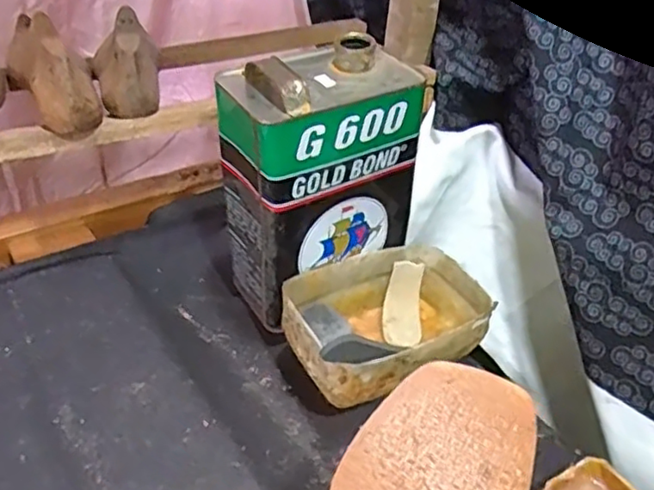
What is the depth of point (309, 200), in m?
0.570
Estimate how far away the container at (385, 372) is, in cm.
59.8
